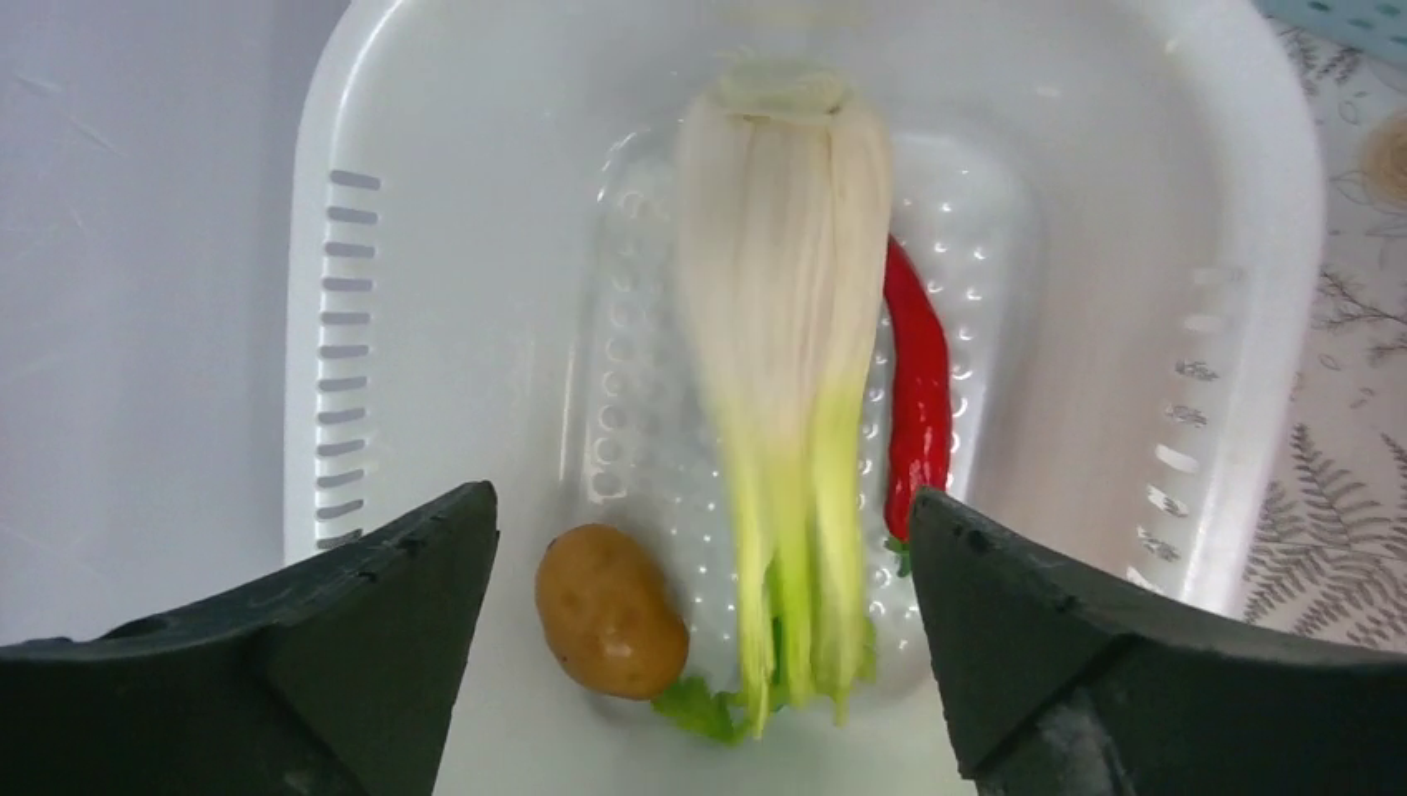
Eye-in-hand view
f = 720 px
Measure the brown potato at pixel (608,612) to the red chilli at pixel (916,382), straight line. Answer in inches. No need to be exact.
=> 7 inches
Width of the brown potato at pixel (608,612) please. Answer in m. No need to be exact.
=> 0.06 metres
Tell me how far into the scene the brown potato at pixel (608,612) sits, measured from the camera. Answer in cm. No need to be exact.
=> 34 centimetres
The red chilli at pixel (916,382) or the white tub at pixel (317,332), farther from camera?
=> the red chilli
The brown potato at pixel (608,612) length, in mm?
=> 89 millimetres
